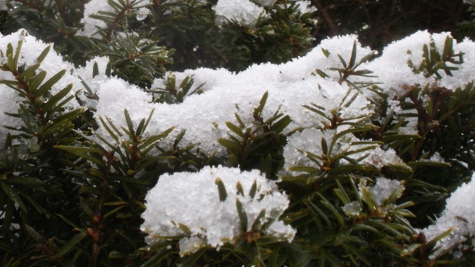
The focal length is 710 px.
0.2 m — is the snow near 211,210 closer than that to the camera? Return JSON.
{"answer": false}

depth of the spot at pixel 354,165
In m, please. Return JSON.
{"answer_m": 0.396}

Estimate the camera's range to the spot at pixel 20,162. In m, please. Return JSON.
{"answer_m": 0.428}

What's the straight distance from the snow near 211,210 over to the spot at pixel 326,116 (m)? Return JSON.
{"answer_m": 0.102}

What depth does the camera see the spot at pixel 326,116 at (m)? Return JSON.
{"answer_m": 0.419}

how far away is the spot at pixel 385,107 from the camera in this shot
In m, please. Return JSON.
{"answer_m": 0.483}

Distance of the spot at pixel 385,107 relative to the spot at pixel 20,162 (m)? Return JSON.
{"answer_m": 0.248}

